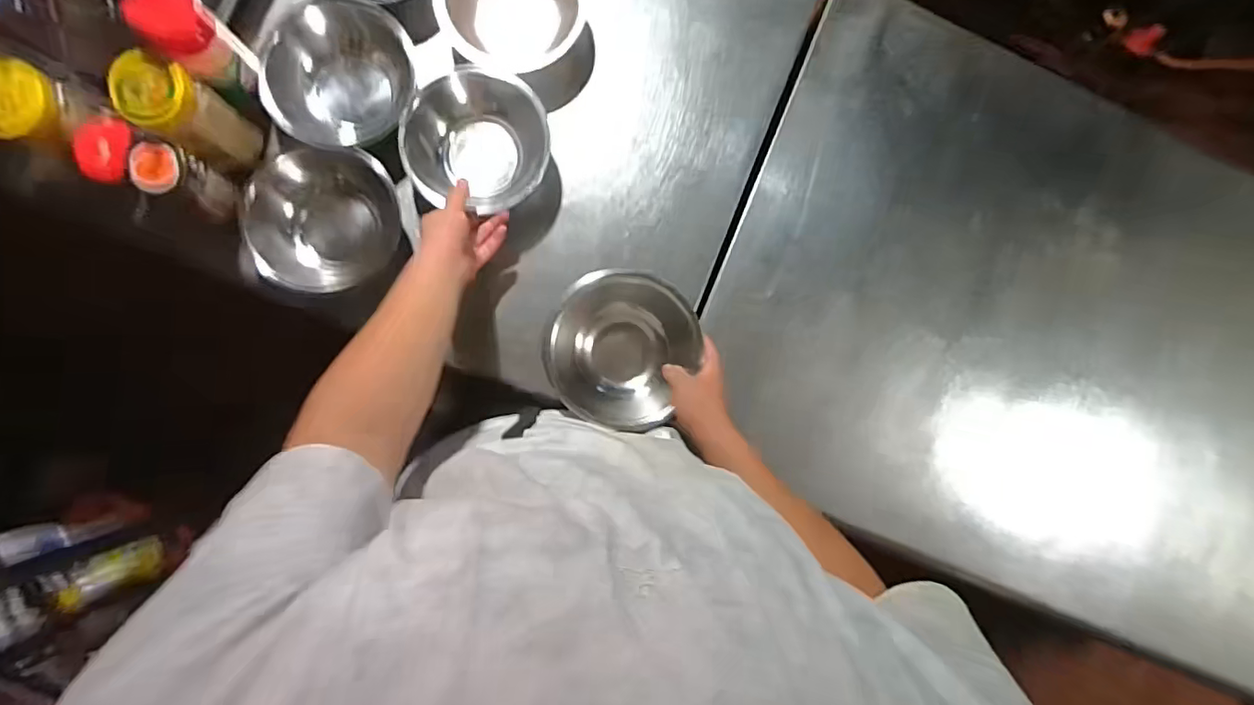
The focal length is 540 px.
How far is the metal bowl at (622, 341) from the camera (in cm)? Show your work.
Opposite edges: (622, 269), (622, 431)
Real size ≈ 20.2 cm
Size in the image = 431 − 269 = 162 px
Distance = focal length × real size / size in the image = 540 × 20.2 / 162 = 67.3 cm
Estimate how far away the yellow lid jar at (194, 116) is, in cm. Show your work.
Opposite edges: (107, 72), (263, 148)
Real size ≈ 20.8 cm
Size in the image = √((263 − 107)² + (148 − 72)²) = 174 px
Distance = focal length × real size / size in the image = 540 × 20.8 / 174 = 64.6 cm
